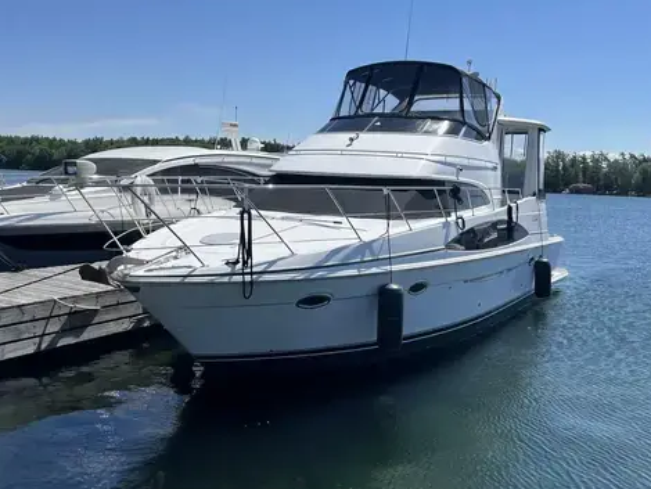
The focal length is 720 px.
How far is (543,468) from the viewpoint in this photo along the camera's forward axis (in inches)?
282

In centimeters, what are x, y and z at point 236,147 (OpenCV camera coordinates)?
(-266, -289, 2181)

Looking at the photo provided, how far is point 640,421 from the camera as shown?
8.57 metres

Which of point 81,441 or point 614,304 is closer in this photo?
point 81,441

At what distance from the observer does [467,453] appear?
7508mm

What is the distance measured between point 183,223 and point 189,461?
3840mm

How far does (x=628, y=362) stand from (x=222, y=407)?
6.59 metres

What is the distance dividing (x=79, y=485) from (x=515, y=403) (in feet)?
17.8

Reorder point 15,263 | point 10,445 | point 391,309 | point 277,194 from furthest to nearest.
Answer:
point 15,263 > point 277,194 > point 391,309 > point 10,445

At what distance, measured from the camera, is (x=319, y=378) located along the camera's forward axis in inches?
363

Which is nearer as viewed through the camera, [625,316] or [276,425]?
[276,425]

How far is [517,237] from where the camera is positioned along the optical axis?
12462 mm

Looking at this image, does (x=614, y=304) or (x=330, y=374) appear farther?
(x=614, y=304)

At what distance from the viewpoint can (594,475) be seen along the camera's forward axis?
275 inches

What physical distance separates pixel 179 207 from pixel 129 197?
1.08 meters

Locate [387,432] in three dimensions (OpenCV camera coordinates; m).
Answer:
(0.69, 2.10, 7.97)

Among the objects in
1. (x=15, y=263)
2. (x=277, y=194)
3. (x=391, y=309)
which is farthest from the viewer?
(x=15, y=263)

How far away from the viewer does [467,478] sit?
690 centimetres

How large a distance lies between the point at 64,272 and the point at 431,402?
6009 mm

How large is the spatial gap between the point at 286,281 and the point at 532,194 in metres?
8.51

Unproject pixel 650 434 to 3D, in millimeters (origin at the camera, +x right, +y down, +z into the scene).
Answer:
(3735, 2180, 8167)

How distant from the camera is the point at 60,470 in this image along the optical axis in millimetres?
6818

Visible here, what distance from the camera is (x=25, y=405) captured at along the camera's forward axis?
8.43 meters
